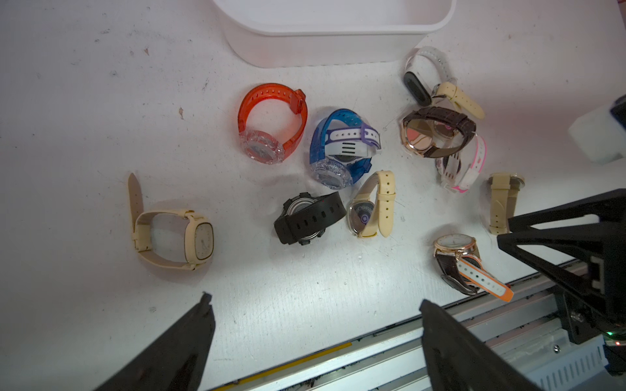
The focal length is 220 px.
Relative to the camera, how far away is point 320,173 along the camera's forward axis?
8.13 inches

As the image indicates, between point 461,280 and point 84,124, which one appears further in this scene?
point 461,280

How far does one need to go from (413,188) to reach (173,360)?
258 mm

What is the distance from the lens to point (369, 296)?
234 millimetres

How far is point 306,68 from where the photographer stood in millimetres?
244

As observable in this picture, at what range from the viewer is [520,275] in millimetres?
287

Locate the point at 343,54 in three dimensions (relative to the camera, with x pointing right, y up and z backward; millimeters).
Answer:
(31, 137, -232)

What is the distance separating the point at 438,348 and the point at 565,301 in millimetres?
358

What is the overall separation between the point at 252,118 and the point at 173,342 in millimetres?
192

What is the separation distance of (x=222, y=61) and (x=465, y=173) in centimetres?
27.7

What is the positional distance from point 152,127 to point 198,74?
65mm

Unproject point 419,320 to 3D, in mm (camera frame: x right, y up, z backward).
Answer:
(118, -135, -246)

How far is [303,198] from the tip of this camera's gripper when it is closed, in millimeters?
130

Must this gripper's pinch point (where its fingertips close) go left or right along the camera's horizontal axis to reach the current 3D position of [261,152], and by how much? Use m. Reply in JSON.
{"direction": "left", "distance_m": 0.047}

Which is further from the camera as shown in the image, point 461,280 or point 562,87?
point 562,87

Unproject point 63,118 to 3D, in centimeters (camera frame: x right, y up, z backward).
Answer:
(-21.1, 5.8, -18.4)

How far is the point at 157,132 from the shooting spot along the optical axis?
200mm

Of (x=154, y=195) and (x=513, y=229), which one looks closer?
(x=154, y=195)

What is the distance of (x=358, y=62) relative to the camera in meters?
0.257

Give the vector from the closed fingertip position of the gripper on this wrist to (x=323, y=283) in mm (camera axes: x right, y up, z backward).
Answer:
(10, -37, -128)

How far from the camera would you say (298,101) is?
8.54 inches

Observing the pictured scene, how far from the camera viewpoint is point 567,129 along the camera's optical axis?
0.341 metres

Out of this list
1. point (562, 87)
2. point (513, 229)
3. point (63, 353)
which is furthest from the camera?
point (562, 87)

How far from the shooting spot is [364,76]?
0.262 m

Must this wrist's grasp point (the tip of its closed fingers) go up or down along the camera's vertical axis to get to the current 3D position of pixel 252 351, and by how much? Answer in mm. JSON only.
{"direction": "down", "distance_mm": 86}

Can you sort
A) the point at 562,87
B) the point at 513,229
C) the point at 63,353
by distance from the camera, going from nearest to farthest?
the point at 63,353
the point at 513,229
the point at 562,87

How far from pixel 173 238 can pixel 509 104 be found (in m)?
0.454
